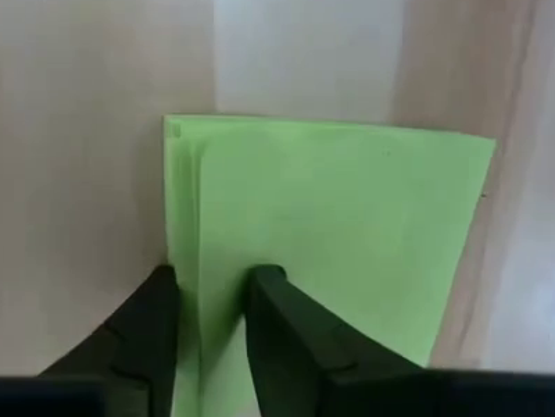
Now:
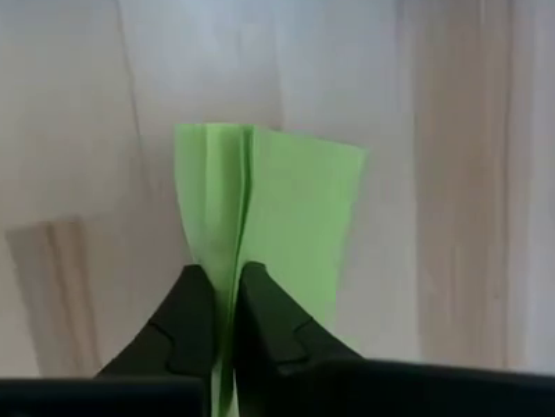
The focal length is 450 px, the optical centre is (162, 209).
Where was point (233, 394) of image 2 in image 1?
on the gripper
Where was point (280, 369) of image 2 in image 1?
on the gripper
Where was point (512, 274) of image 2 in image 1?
[526, 155]
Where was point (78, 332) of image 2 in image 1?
out of view
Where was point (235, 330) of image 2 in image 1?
on the gripper
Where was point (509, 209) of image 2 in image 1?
[545, 52]
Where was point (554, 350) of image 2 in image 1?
[554, 266]
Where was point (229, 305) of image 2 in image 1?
on the gripper
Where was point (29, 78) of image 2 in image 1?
out of view
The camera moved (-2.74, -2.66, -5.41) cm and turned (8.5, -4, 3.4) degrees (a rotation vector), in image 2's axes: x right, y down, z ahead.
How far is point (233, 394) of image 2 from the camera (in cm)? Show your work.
Match in image 1: it moves with the camera, so can't triangulate
Estimated depth ≈ 8.5 cm
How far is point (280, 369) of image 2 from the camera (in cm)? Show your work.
Match in image 1: it moves with the camera, so can't triangulate
Estimated depth ≈ 6.0 cm
